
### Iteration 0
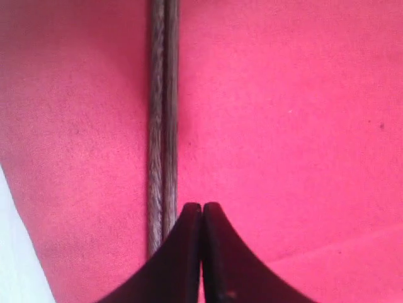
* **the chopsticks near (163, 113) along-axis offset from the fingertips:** 4.3 centimeters
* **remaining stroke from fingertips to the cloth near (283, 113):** 5.1 centimeters

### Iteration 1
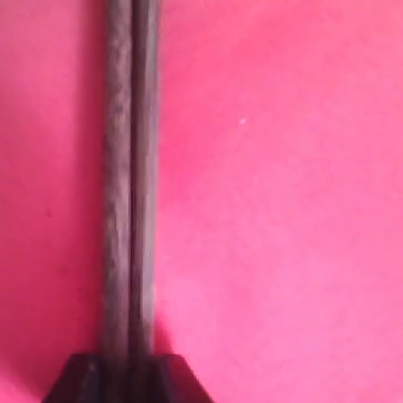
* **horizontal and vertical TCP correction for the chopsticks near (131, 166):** 0.2 centimeters right and 4.7 centimeters up

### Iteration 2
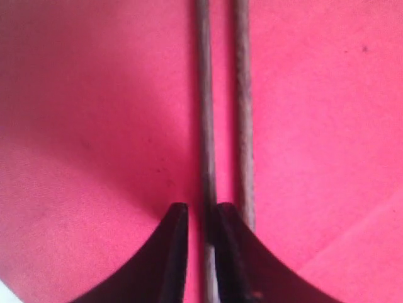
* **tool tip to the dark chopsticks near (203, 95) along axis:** 2.8 centimeters
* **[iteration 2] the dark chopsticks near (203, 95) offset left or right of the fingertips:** 0.2 centimeters right
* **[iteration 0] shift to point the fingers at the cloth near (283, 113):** 4.4 centimeters right and 2.9 centimeters up
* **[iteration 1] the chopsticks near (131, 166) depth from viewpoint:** 11.4 centimeters
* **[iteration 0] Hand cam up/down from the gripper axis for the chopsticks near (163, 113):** up
